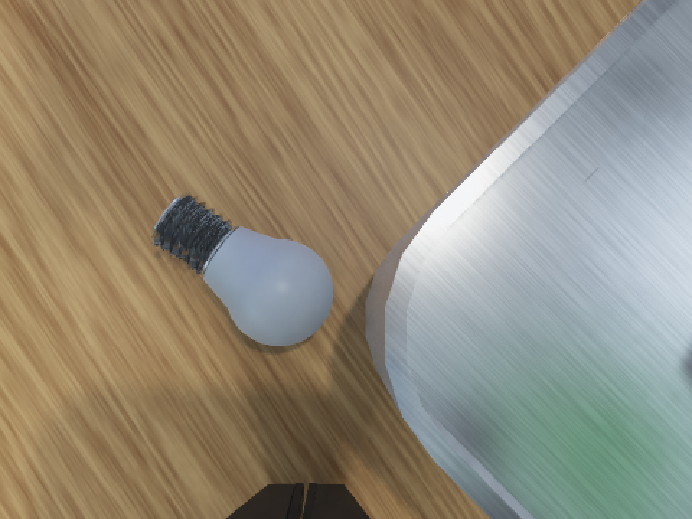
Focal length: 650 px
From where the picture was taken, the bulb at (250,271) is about 0.13 meters away.
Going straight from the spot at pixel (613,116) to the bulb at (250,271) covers 0.09 meters.
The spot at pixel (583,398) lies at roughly 0.15 meters from the camera.
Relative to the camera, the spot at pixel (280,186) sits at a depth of 0.15 meters.
